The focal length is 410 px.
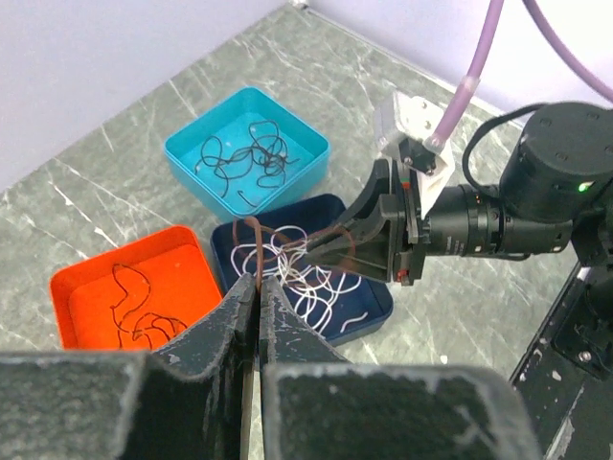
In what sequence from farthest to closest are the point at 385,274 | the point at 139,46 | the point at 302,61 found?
the point at 302,61 > the point at 139,46 > the point at 385,274

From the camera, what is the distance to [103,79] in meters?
0.63

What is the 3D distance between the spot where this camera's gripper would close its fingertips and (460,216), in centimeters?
21.5

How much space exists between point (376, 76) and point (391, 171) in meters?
0.51

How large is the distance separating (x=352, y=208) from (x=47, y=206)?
0.48 m

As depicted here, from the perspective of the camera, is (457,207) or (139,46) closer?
(457,207)

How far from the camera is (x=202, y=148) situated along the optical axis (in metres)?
0.65

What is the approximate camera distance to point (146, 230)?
1.900 feet

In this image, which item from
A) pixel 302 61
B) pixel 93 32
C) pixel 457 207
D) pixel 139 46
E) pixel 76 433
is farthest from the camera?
pixel 302 61

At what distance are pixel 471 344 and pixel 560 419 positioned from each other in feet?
0.40

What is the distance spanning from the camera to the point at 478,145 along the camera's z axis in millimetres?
704

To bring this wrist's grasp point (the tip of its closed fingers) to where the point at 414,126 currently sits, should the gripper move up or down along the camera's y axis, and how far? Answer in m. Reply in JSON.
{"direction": "up", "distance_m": 0.083}

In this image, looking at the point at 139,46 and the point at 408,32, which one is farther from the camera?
the point at 408,32

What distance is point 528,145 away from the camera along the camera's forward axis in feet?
0.85

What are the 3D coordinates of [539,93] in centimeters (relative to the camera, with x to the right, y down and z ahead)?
(39.9, -23.4, 73.4)

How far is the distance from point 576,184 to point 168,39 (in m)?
0.65

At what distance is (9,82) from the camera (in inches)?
20.43

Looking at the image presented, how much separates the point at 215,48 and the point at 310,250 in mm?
569

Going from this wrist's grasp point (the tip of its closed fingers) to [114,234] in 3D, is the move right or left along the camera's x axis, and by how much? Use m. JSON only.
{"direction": "left", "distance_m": 0.258}

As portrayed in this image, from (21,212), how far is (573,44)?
86.6cm

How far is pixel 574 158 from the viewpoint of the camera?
253 millimetres

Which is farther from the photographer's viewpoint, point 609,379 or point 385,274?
point 609,379

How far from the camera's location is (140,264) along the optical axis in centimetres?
54.9

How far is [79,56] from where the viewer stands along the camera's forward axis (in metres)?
0.57

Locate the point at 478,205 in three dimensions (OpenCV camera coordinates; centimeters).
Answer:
(12.7, -1.8, 31.6)

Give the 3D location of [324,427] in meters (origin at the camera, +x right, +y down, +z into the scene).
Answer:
(0.001, 0.015, 0.031)

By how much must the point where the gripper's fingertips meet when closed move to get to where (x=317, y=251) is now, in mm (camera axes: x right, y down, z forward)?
(26, 1, 230)
